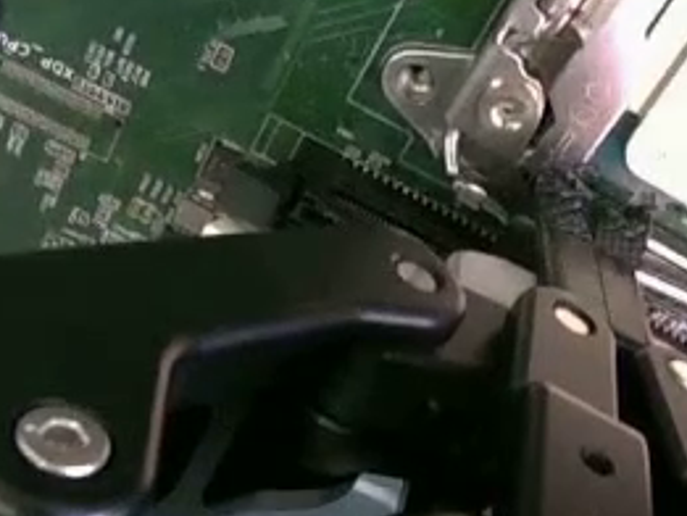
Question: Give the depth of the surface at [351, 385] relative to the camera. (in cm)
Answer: 10.7 cm

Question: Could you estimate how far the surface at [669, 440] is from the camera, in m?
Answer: 0.104 m

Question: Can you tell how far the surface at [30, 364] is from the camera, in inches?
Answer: 3.2 in

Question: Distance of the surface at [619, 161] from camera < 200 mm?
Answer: yep

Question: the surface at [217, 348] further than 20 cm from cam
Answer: nope

